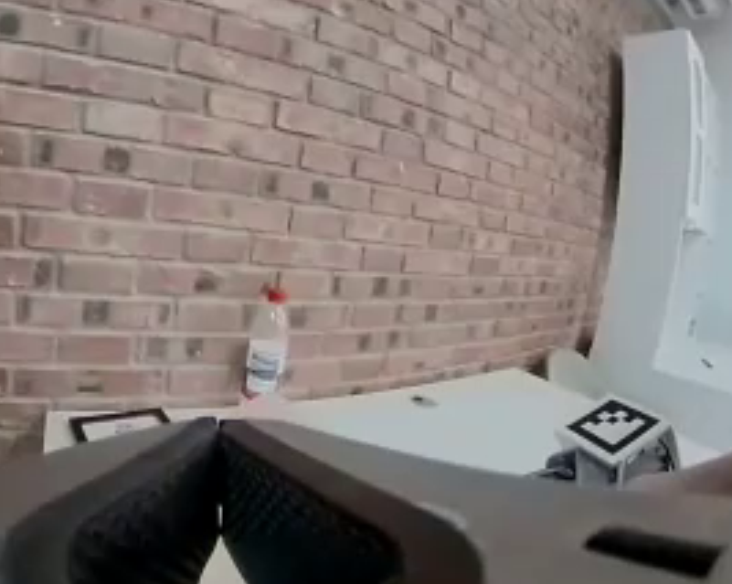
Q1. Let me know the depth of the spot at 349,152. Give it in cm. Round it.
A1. 76 cm or so.

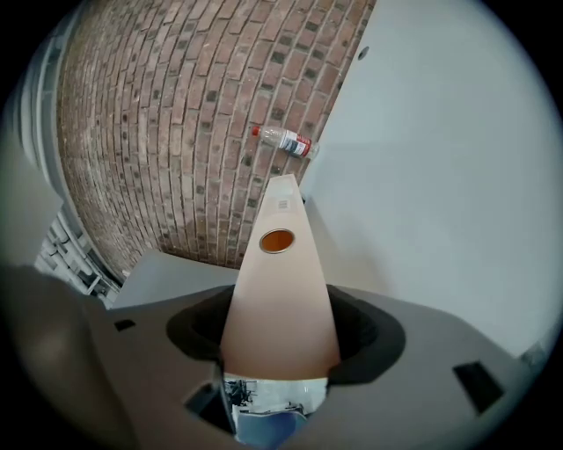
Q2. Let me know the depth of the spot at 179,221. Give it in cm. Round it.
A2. 59 cm or so.

